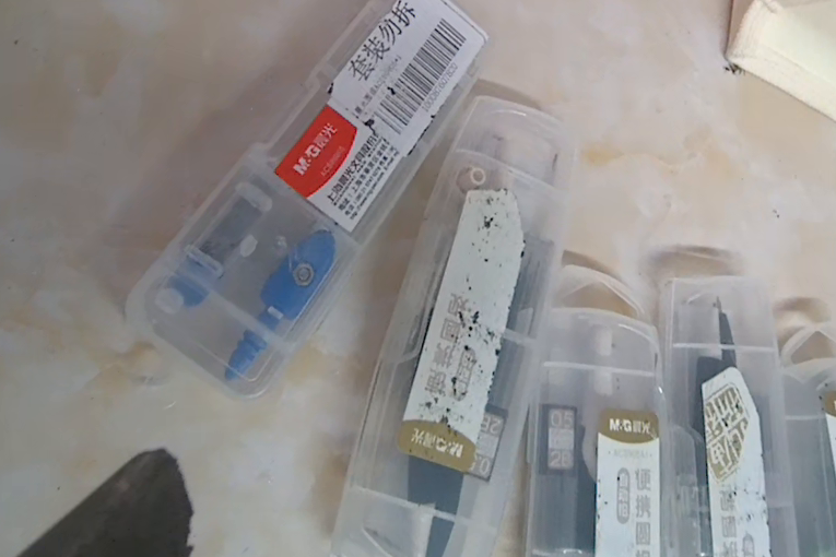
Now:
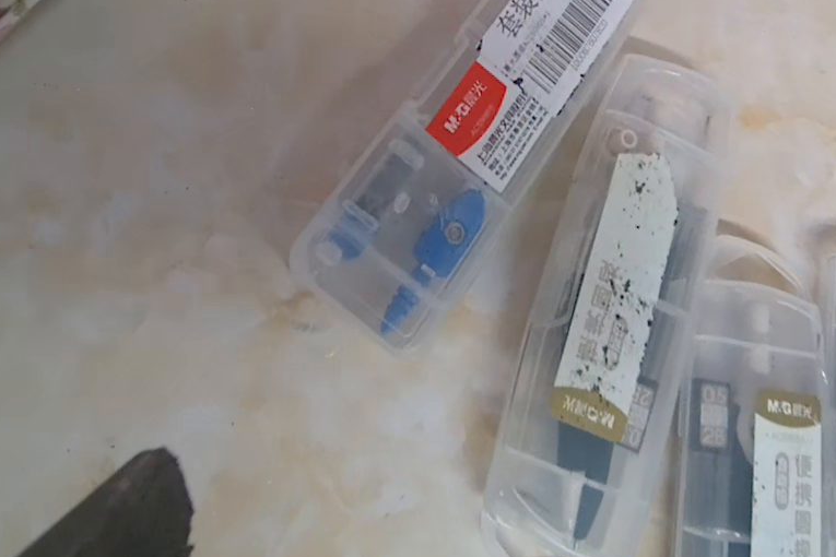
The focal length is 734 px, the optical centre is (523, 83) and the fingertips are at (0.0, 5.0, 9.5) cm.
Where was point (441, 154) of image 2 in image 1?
[290, 196]
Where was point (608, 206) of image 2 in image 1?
[457, 242]
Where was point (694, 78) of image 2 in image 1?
[541, 117]
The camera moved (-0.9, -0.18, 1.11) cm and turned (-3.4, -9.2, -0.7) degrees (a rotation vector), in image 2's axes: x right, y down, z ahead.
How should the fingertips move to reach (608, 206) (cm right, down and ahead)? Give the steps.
In image 1: (457, 242)
Lens distortion: small
Corrected for the turn = (457, 242) rotated by (3.4, 9.2, 0.7) degrees = (574, 197)
Shift in x = 574 - 608 = -34 px
Pixels from centre = 574 - 523 = 51 px
Depth = (focal length × move right - pixels from centre × move ahead) / shift = (734 × (-0.9) - 51 × 1.11) / (-34) = (-660.6 - 56.61) / (-34) = -717.21 / (-34) = 21.1 cm
Right of the camera ≈ 2.4 cm
Down from the camera ≈ 3.3 cm
Offset = (right, down, depth) - fingertips = (2.4, 3.3, 21.1) - (0.0, 5.0, 9.5) = (2.4, -1.7, 11.6) cm
Between the fingers? no
